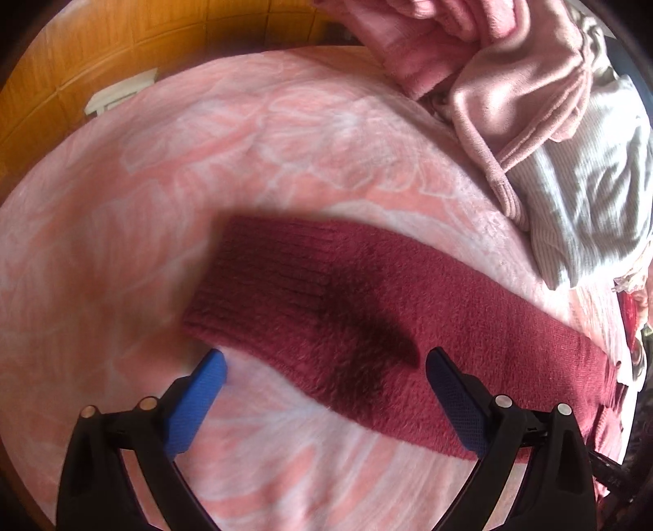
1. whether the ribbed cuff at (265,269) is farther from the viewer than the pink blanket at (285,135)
no
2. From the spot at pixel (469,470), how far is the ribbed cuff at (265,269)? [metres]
0.183
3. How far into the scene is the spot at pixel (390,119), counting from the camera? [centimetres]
22.4
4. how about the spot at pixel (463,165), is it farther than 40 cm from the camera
no
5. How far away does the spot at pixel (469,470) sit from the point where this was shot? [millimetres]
110
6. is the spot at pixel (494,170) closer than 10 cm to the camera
no
